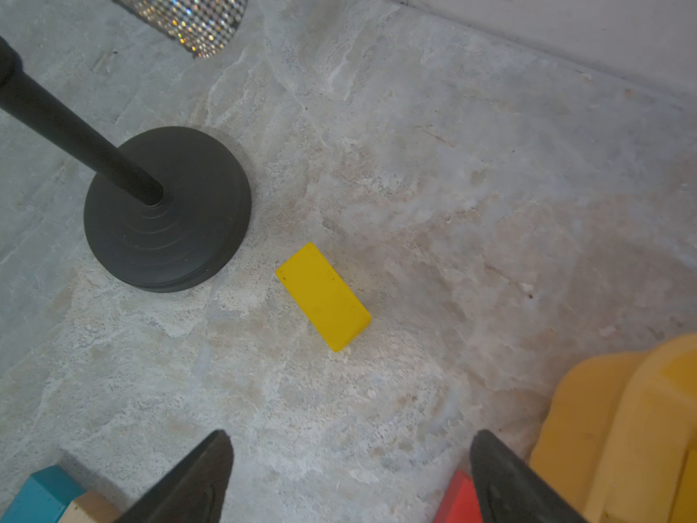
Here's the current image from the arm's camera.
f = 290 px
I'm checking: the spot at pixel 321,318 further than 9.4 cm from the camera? Yes.
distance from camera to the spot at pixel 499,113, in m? 0.216 m.
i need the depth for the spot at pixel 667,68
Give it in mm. 207 mm.
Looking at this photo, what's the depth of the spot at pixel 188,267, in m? 0.188 m.
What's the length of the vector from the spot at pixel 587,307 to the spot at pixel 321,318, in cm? 16.7 cm.
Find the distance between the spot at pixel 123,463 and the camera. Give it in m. 0.175 m.
